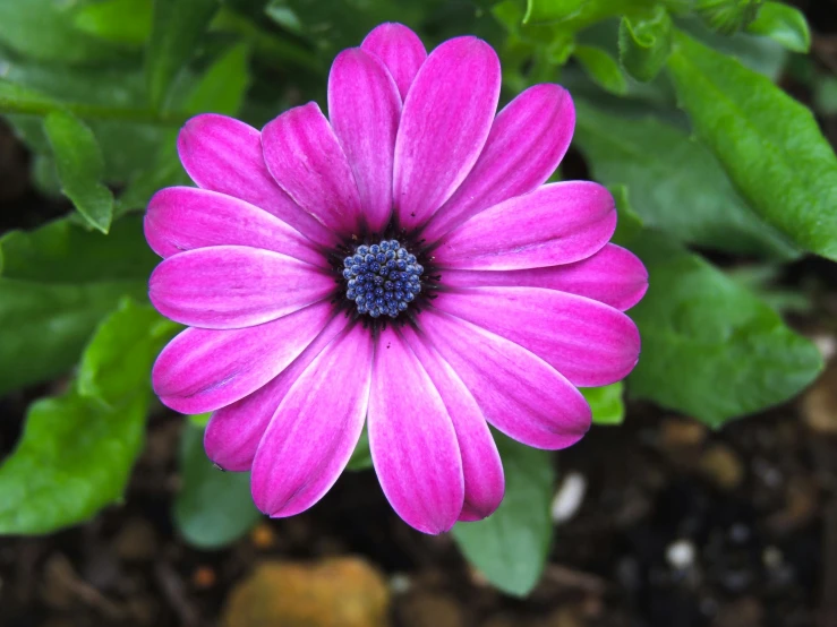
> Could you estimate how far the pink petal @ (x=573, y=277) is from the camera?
about 16.8 centimetres
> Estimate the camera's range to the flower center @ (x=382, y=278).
about 17.5 centimetres
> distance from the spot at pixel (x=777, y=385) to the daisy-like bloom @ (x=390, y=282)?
about 6.3 centimetres
